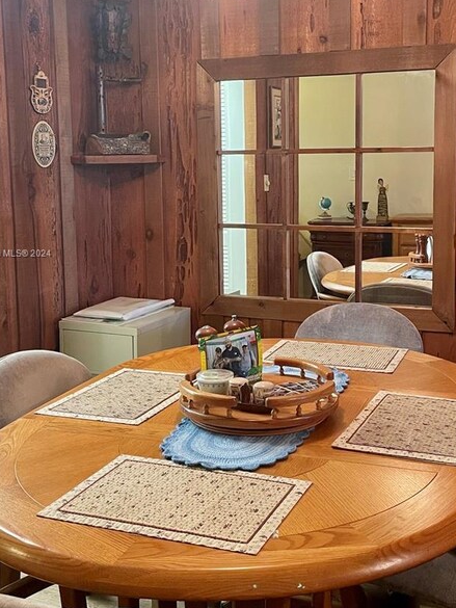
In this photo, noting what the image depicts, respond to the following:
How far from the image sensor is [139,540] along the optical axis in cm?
135

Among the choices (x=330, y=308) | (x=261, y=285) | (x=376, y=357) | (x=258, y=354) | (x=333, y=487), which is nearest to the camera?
(x=333, y=487)

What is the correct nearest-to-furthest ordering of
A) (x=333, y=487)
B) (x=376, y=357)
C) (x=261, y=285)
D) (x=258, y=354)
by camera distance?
(x=333, y=487)
(x=258, y=354)
(x=376, y=357)
(x=261, y=285)

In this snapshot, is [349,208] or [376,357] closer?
[376,357]

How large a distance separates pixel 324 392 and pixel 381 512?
0.45 meters

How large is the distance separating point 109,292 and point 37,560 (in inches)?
102

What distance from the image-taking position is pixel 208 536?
1349 mm

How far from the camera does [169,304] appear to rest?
369 centimetres

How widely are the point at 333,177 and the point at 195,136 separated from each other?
2.16 ft

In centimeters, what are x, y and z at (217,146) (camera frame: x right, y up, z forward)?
(-5, 71, 352)

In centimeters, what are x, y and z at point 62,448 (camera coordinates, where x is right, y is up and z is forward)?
(-36, -32, 178)

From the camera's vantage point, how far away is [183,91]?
11.6ft

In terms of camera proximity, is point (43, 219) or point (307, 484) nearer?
point (307, 484)

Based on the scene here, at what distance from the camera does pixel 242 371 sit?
1.97 m

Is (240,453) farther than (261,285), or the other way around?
(261,285)

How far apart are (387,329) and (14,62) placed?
71.4 inches

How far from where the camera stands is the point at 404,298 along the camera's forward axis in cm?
335

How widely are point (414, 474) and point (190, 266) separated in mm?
2241

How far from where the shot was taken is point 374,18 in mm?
3134

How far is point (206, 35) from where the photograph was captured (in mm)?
3439

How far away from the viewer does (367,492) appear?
1.50m

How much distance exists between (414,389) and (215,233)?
5.50ft

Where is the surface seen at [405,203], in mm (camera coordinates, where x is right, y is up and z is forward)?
(742, 421, 3267)
